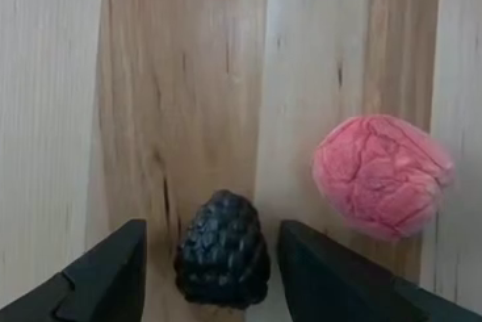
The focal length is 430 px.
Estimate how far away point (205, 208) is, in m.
0.102
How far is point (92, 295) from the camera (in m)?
0.066
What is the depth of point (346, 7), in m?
0.109
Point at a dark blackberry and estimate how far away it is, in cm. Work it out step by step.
Location: (222, 260)
Endpoints: (217, 304), (231, 193)
Size in the image = √((231 − 217)² + (304 − 193)²) = 112 px
Real size ≈ 2.6 cm
Depth = focal length × real size ÷ size in the image = 430 × 2.6 ÷ 112 = 10.0 cm
